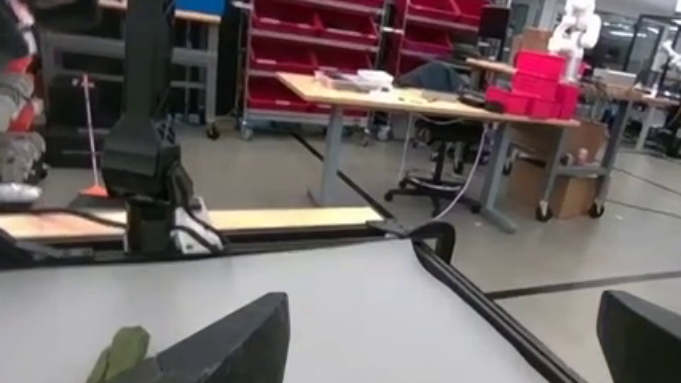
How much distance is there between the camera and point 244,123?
13.250 feet

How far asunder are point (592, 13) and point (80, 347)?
317.9cm

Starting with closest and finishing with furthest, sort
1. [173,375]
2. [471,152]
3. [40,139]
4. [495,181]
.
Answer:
1. [173,375]
2. [40,139]
3. [495,181]
4. [471,152]

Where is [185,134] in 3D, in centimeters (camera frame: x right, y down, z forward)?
(-112.6, -41.1, 396.5)

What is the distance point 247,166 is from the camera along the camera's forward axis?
136.56 inches

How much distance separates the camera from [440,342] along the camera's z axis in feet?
1.827

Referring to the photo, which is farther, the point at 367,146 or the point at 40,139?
the point at 367,146

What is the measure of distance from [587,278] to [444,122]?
1249 mm

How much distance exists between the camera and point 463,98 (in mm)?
2963

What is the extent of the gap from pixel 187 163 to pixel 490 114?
6.218 ft

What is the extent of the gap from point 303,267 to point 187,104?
3.607 meters

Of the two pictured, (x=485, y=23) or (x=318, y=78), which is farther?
(x=485, y=23)

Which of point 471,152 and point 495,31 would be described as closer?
point 471,152

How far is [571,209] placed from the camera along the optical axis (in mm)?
3427

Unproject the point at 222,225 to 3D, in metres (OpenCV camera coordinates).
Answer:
(-0.167, 0.051, 0.762)

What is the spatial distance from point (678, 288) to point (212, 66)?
3368mm

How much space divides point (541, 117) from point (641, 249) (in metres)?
1.118

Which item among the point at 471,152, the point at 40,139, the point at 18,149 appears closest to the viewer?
the point at 18,149

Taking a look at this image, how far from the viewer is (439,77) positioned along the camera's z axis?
3.266m

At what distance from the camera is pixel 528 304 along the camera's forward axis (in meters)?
2.255

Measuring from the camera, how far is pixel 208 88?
12.975ft

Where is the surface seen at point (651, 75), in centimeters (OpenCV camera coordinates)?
(294.3, -109.9, 464.7)

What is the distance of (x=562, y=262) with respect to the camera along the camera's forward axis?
8.944 feet
